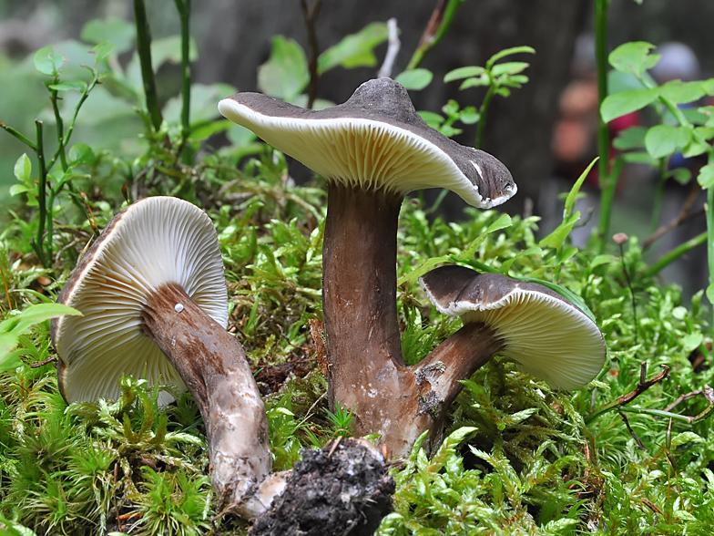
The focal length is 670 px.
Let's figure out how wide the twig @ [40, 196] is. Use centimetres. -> 0.2 cm
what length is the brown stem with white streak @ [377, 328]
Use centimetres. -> 6.6 cm
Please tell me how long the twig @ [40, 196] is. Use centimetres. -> 4.1 cm
